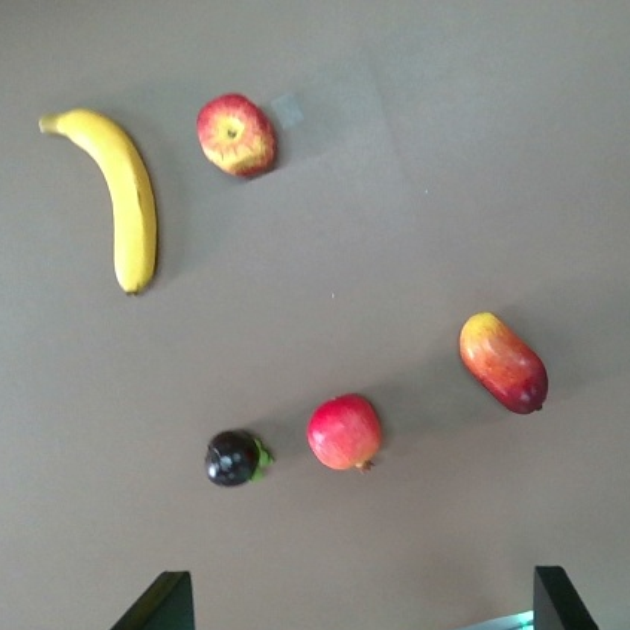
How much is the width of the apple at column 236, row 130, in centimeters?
Probably around 6.8 cm.

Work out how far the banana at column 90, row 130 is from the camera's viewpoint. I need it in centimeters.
It's roughly 56.8 cm from the lens.

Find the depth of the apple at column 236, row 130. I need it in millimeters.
Looks like 530 mm.

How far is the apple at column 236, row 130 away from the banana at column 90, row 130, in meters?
Somewhere around 0.162 m.

